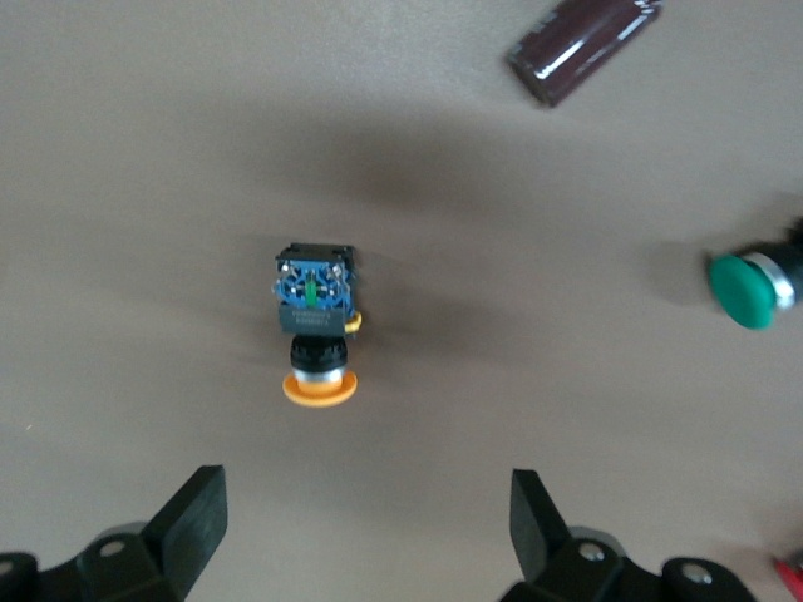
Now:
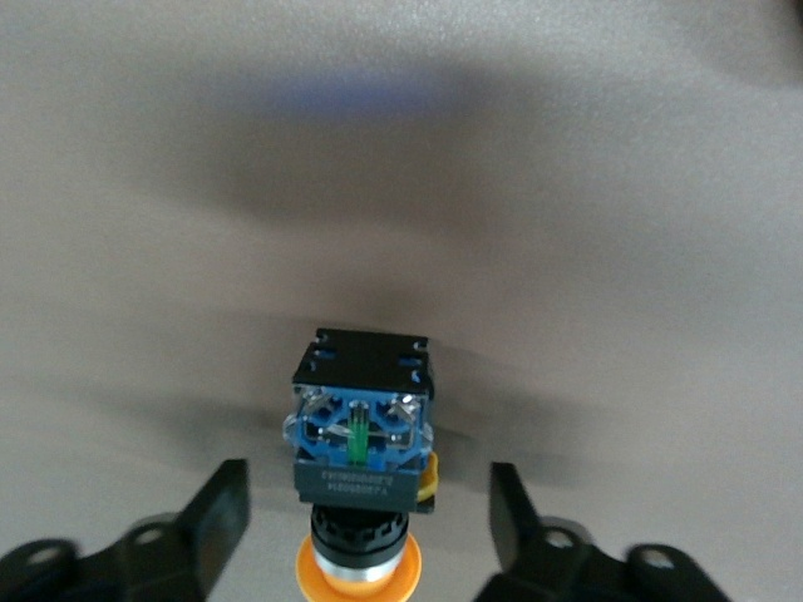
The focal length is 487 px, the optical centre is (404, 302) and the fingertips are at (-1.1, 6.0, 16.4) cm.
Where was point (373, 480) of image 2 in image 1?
[320, 315]
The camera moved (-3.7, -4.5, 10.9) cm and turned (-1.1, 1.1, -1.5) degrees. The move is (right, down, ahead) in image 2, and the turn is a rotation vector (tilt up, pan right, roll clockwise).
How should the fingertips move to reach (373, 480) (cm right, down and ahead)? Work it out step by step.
Same point in image 1: (320, 315)
Lens distortion: small
Corrected for the turn = (320, 315) rotated by (1.1, -1.1, 1.5) degrees = (310, 303)
Shift in y = 303 − 480 = -177 px
Pixels from centre = 303 − 302 = 1 px
Depth = (focal length × move down − pixels from centre × move ahead) ÷ shift = (487 × (-4.5) − 1 × 10.9) ÷ (-177) = (-2191.5 − 10.9) ÷ (-177) = -2202.4 ÷ (-177) = 12.4 cm
Right of the camera = (x − centre x) × depth ÷ focal length = (373 − 404) × 12.4 ÷ 487 = -0.8 cm
Down from the camera = (y − centre y) × depth ÷ focal length = (480 − 302) × 12.4 ÷ 487 = 4.5 cm
Offset = (right, down, depth) − fingertips = (-0.8, 4.5, 12.4) − (-1.1, 6.0, 16.4) = (0.3, -1.5, -4.0) cm
Between the fingers? no
